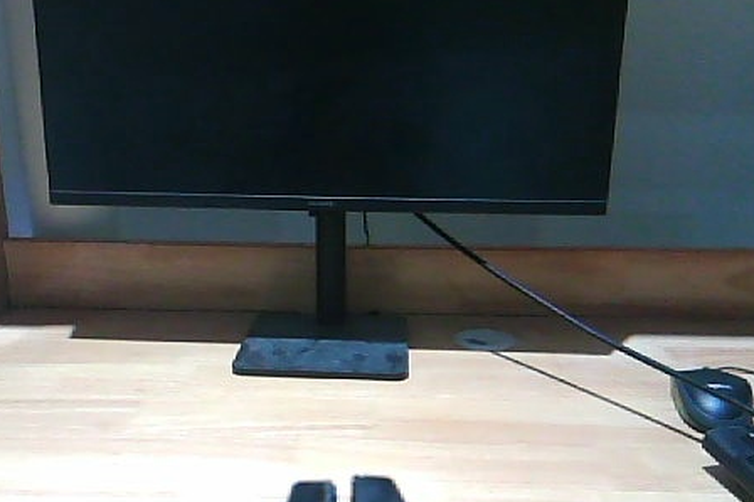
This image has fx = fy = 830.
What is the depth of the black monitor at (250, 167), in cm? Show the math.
True span ≈ 53.0 cm
Edges: (47, 167), (610, 167)
Span in the image = 610 - 47 = 563 px
Depth = focal length × true span / span in the image = 830 × 53.0 / 563 = 78.1 cm
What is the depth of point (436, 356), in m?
0.861
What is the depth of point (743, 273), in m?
0.966
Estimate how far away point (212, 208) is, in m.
0.811
